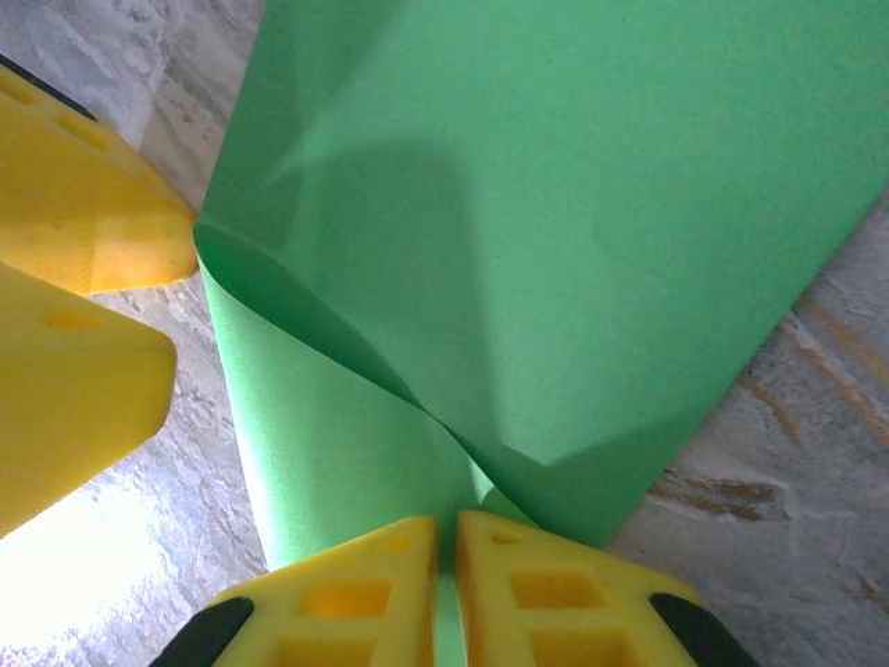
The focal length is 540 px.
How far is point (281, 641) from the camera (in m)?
0.06
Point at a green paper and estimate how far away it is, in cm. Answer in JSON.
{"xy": [504, 232], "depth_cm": 8.4}
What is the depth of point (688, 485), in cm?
7.6
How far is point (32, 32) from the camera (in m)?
0.14
